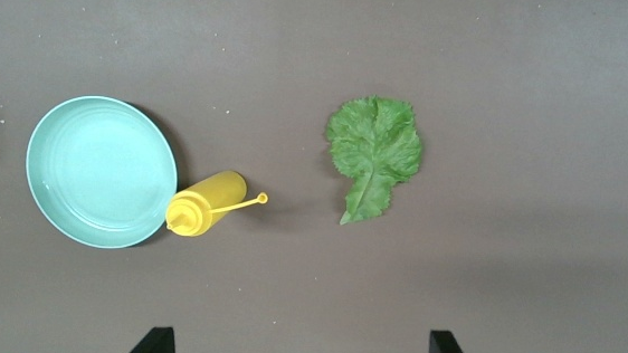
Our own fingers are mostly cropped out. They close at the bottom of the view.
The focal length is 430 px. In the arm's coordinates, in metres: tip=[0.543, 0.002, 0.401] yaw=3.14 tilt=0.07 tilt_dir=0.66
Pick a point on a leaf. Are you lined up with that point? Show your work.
Leaf: pixel (374, 144)
Where the gripper would land: (341, 179)
Offset right in the picture ≈ 0.043 m
Offset up in the picture ≈ 0.046 m
Picture right, in the arm's axes = (cos(yaw), sin(yaw)) = (cos(3.14), sin(3.14)) = (-1.000, 0.002)
Picture up, in the arm's axes = (-sin(yaw), cos(yaw)) = (-0.002, -1.000)
Move = offset right × picture right + offset up × picture up = 0.043 × (-1.000, 0.002) + 0.046 × (-0.002, -1.000) = (-0.043, -0.046) m
Target = tip + move = (0.543, 0.002) + (-0.043, -0.046) = (0.500, -0.044) m
Length of the move = √((-0.043)² + (-0.046)²) = 0.063 m
Lined up (within 0.02 m)? 0.063 ≥ 0.02, so no
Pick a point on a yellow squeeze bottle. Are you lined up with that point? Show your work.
Yellow squeeze bottle: pixel (199, 206)
Where the gripper would land: (341, 179)
Offset right in the picture ≈ -0.136 m
Offset up in the picture ≈ -0.004 m
Picture right, in the arm's axes = (cos(yaw), sin(yaw)) = (cos(3.14), sin(3.14)) = (-1.000, 0.002)
Picture up, in the arm's axes = (-sin(yaw), cos(yaw)) = (-0.002, -1.000)
Move = offset right × picture right + offset up × picture up = -0.136 × (-1.000, 0.002) + (-0.004) × (-0.002, -1.000) = (0.136, 0.004) m
Target = tip + move = (0.543, 0.002) + (0.136, 0.004) = (0.679, 0.006) m
Length of the move = √(0.136² + 0.004²) = 0.136 m
Lined up (within 0.02 m)? 0.136 ≥ 0.02, so no
